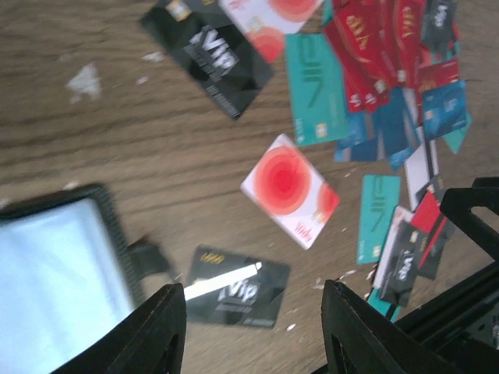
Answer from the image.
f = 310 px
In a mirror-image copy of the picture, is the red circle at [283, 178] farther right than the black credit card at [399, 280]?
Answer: yes
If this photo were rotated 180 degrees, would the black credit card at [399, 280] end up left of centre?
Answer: yes
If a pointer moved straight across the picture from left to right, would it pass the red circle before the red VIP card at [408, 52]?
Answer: yes
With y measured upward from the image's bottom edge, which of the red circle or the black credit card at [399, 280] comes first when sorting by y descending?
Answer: the red circle
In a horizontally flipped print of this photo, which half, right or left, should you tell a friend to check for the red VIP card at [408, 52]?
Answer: left
